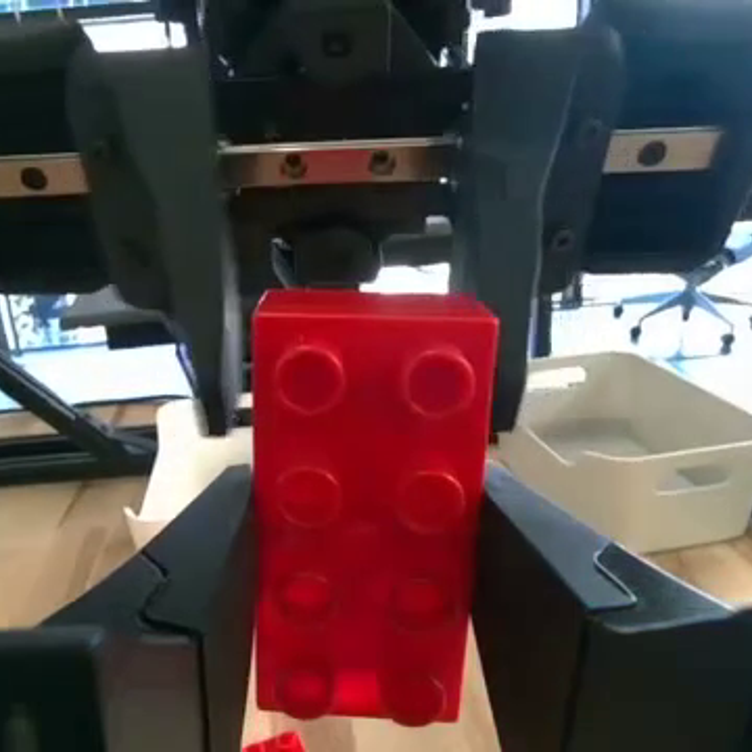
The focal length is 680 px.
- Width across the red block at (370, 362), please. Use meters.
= 0.03
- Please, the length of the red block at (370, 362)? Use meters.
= 0.06
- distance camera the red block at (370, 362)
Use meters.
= 0.09
